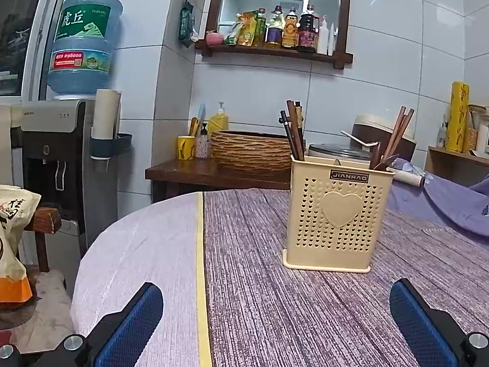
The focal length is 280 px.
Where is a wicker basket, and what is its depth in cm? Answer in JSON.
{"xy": [249, 151], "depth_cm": 98.5}
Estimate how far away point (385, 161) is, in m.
0.398
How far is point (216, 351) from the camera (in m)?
0.231
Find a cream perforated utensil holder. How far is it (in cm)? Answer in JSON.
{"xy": [337, 221], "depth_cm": 38.3}
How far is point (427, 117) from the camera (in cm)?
134.3
